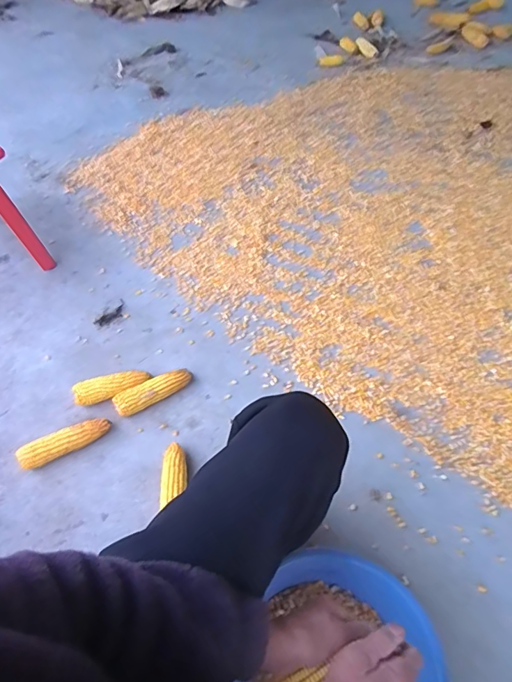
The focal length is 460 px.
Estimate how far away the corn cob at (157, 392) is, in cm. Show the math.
Edges: (115, 409), (190, 372)
True span ≈ 19.4 cm
Apparent span = √((190 - 115)² + (409 - 372)²) = 84 px
Depth = focal length × true span / apparent span = 460 × 19.4 / 84 = 106.2 cm
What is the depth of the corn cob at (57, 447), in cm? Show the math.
Edges: (18, 462), (109, 421)
True span ≈ 21.6 cm
Apparent span = √((109 - 18)² + (462 - 421)²) = 100 px
Depth = focal length × true span / apparent span = 460 × 21.6 / 100 = 99.4 cm
